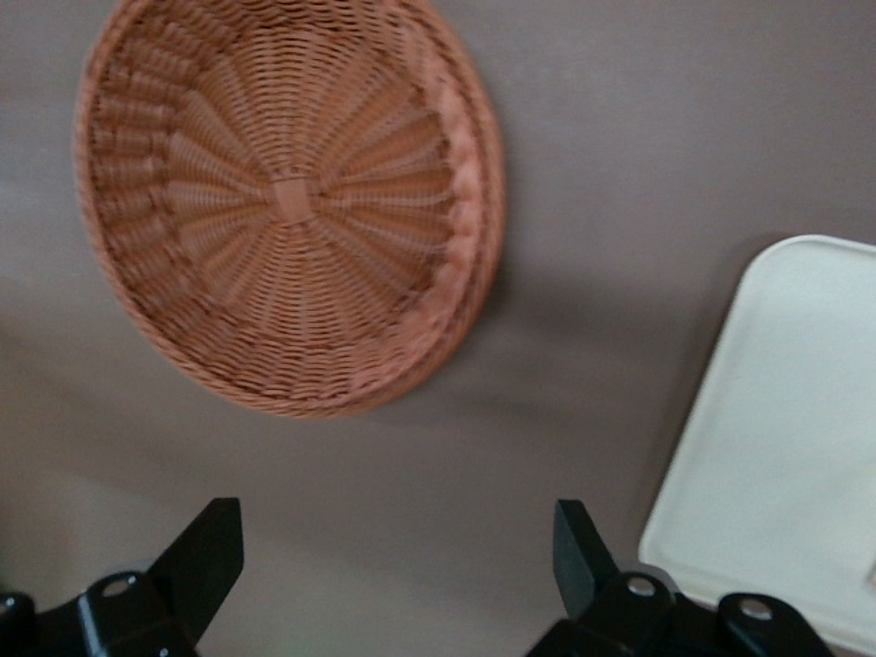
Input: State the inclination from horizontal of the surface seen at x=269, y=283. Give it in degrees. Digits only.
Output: 4
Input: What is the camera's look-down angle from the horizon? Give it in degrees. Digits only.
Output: 69
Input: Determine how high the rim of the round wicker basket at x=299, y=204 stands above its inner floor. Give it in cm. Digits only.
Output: 5
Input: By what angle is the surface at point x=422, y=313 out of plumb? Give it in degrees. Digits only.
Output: 33
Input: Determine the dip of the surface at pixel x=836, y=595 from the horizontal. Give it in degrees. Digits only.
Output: 0
